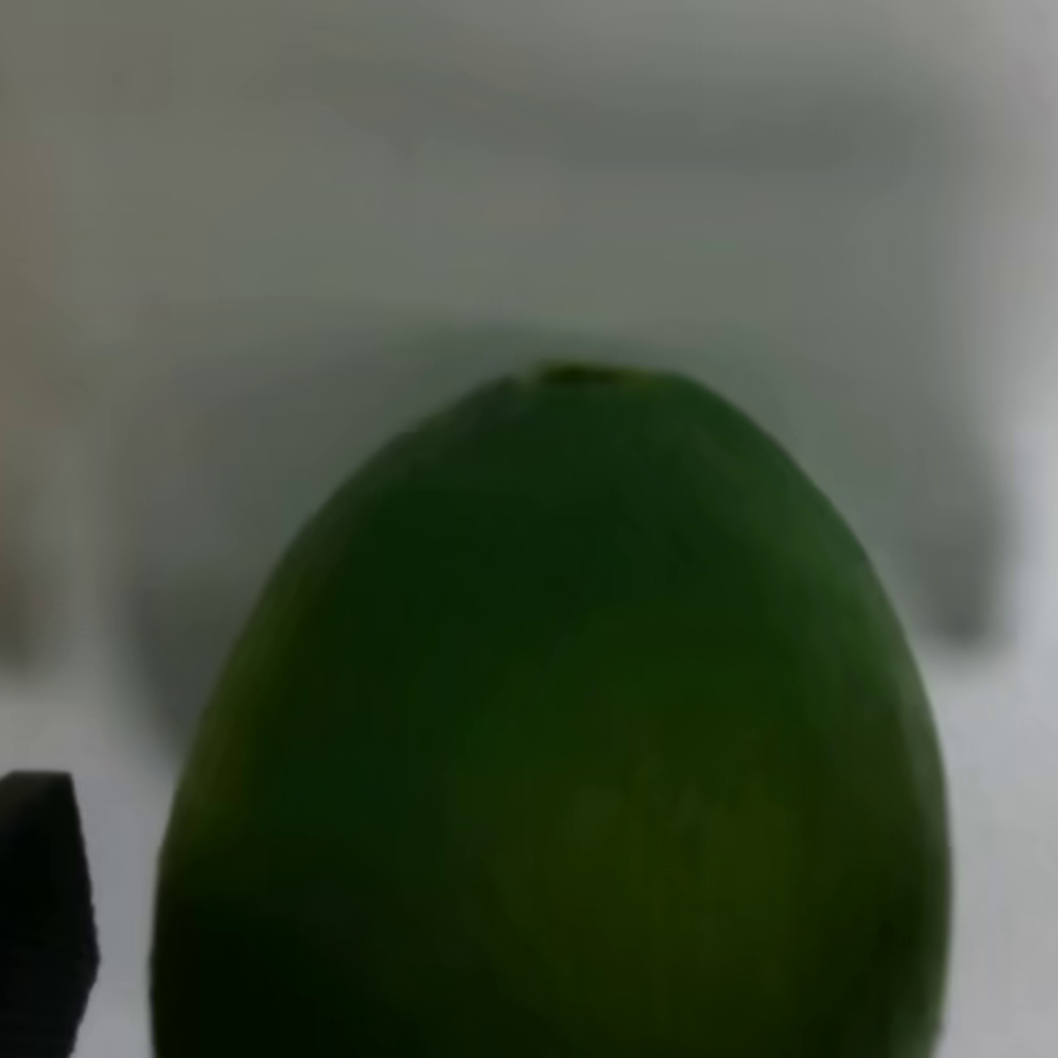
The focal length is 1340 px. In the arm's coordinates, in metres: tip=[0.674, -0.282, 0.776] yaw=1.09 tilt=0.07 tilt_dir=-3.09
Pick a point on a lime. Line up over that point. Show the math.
Lime: at (552, 750)
Where the gripper would land: (627, 864)
Gap right in the picture ≈ -0.007 m
Gap up in the picture ≈ 0.021 m
Picture right, in the arm's axes = (cos(yaw), sin(yaw)) = (cos(1.09), sin(1.09)) = (0.462, 0.887)
Picture up, in the arm's axes = (-sin(yaw), cos(yaw)) = (-0.887, 0.462)
Move = gap right · picture right + gap up · picture up = -0.007 · (0.462, 0.887) + 0.021 · (-0.887, 0.462) = (-0.022, 0.003) m
New position = tip + move = (0.674, -0.282) + (-0.022, 0.003) = (0.652, -0.279) m
Length of the move = √((-0.022)² + 0.003²) = 0.022 m
Lined up to begin with (within 0.02 m)? 0.022 ≥ 0.02, so no
